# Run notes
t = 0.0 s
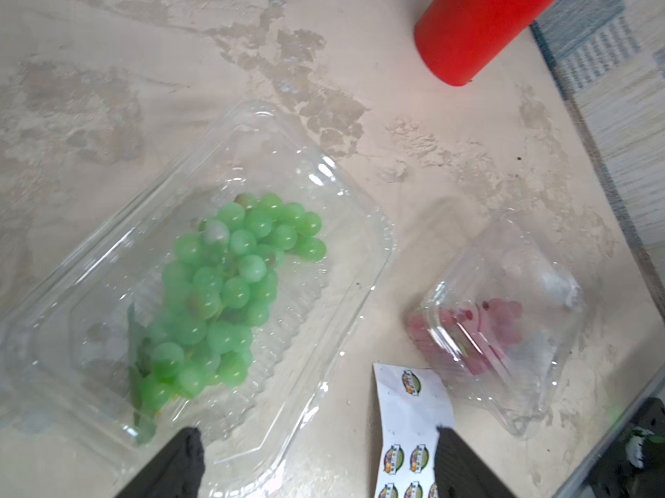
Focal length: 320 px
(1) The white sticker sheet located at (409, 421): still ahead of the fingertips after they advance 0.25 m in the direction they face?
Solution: no
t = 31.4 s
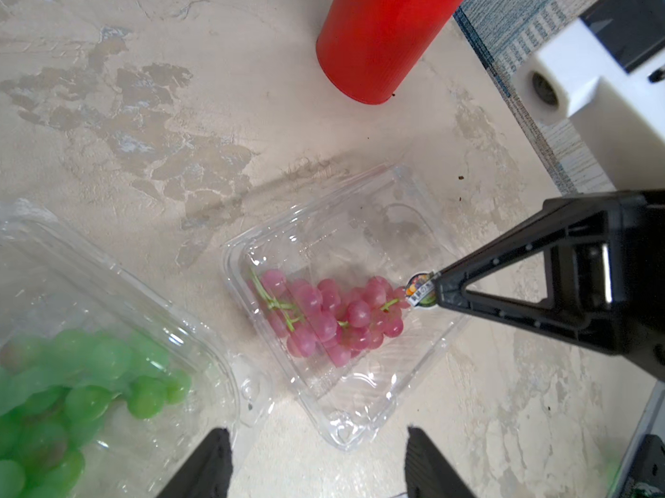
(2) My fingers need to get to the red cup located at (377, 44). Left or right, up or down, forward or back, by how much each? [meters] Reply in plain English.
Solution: Approximately 0.056 m to the right, 0.128 m up and 0.303 m forward.
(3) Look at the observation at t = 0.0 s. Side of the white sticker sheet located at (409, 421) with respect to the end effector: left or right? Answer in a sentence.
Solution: Pretty sure it's right.
